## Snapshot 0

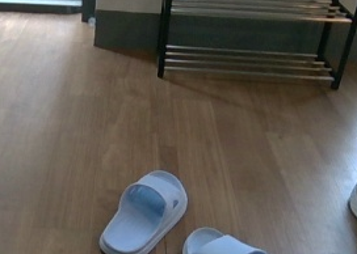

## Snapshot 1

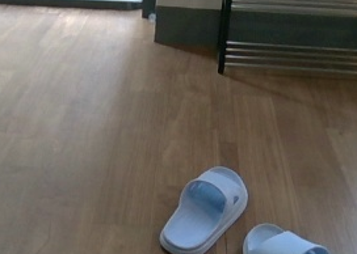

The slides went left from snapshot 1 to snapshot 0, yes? Yes.
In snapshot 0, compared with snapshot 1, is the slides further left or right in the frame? Left.
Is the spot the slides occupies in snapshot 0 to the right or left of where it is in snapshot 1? Left.
